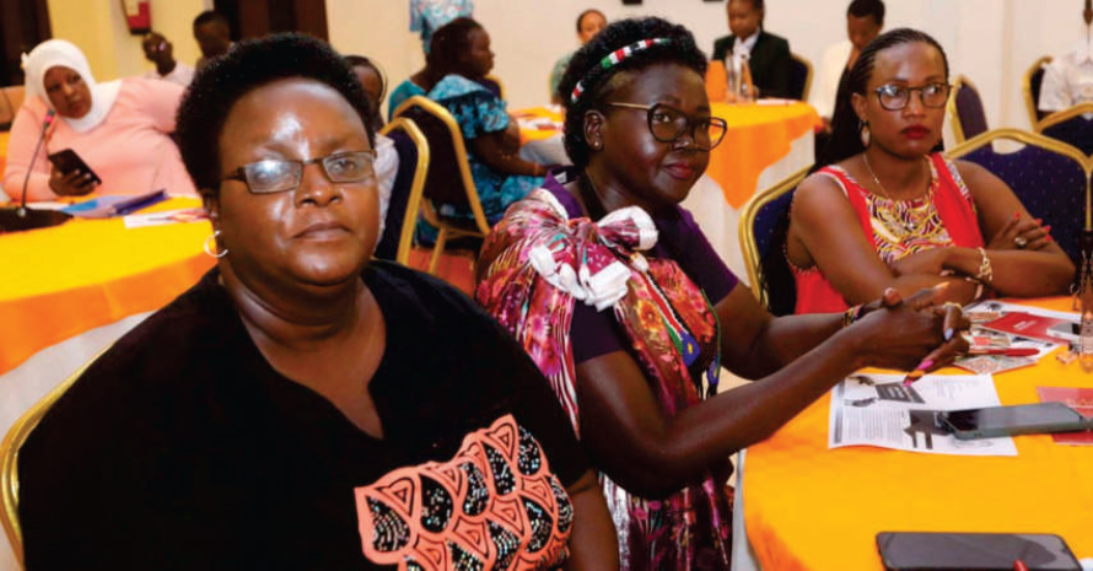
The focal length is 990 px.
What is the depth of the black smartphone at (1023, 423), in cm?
140.7
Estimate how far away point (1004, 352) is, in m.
1.771
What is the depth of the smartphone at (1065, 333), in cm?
185.7
